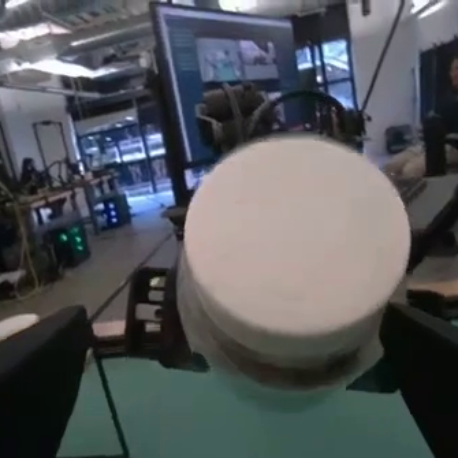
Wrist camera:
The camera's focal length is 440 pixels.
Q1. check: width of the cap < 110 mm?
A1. Yes.

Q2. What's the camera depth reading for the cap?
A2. Looks like 96 mm.

